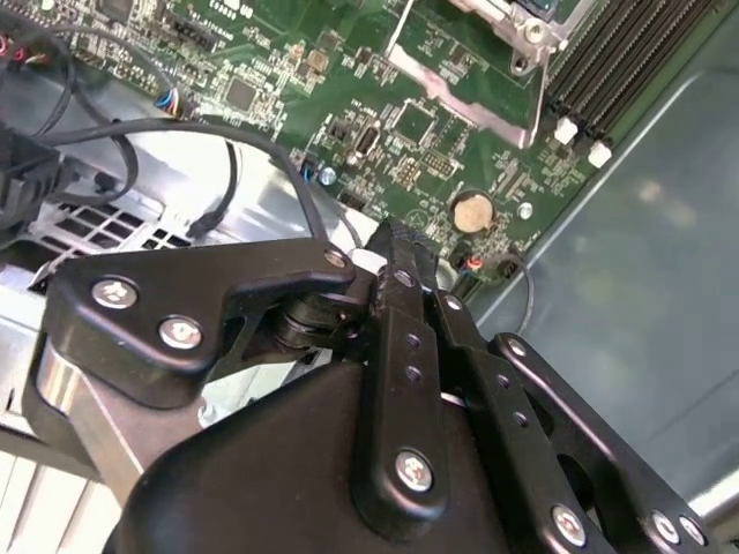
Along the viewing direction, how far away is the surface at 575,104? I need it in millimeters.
204 mm
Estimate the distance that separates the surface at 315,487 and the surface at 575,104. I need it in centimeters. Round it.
20 cm
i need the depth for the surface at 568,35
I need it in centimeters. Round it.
19 cm
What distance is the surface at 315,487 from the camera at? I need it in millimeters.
61 mm
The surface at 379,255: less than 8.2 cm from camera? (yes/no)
No
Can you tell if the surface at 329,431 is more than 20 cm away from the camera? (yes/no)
No
